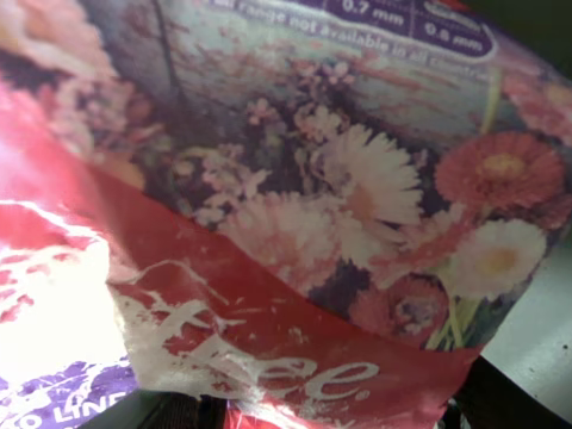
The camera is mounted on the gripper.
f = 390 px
### Give me the direct distance from the point at [540, 374] to the point at [166, 400]. Use inches. No need to be exact. Answer in a sentence.
It's about 4 inches.

### From the point at [505, 149], how far is the point at [334, 380] (inches)? No need to be exact. Answer in a sentence.
It comes to 2 inches.

### From where this photo was taken, how far away is the point at [429, 312] (inches)? No need to be exact. Answer in a sentence.
The point at [429, 312] sits about 2 inches away.

### what's the real distance the point at [429, 312] to the point at [335, 398]
Use inches. No need to be exact. Answer in a sentence.
That's roughly 1 inch.

### If I'm looking through this camera, how far away is the point at [540, 374] (inches)? No need to be exact. Tell me briefly.
4 inches.

### How far is the point at [505, 149] from where the picture was taken (inches)? No need to be exact. Tell me briefly.
Depth: 2 inches.

